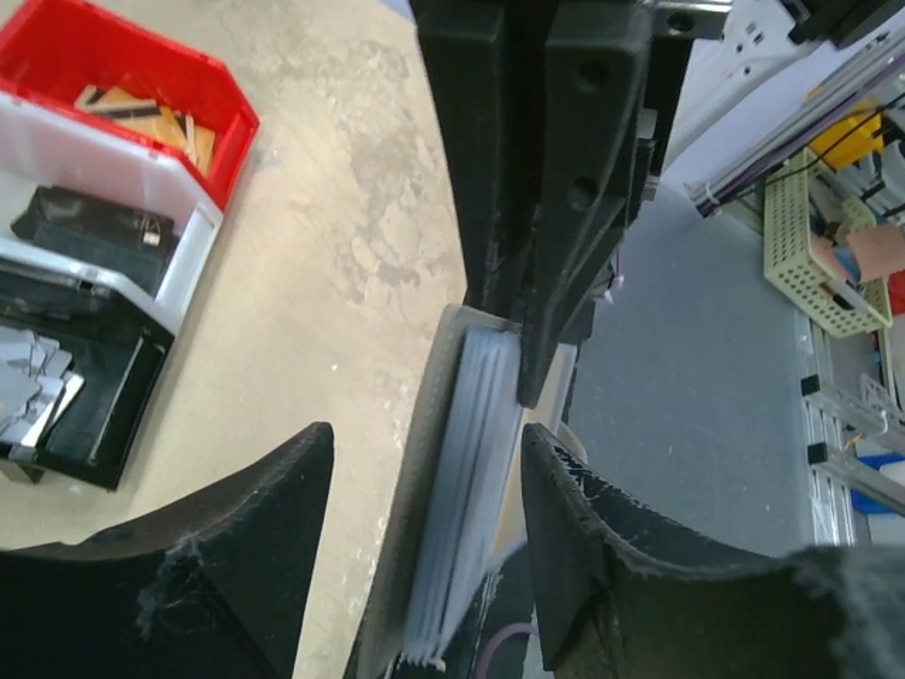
Q1. Should a rope on the black bin @ x=99, y=426 be pulled rightwards to centre it in the frame?
A1. yes

Q2. Which side of centre, right or left, is the only one the part of the black bin @ x=99, y=426 is present in?
A2. left

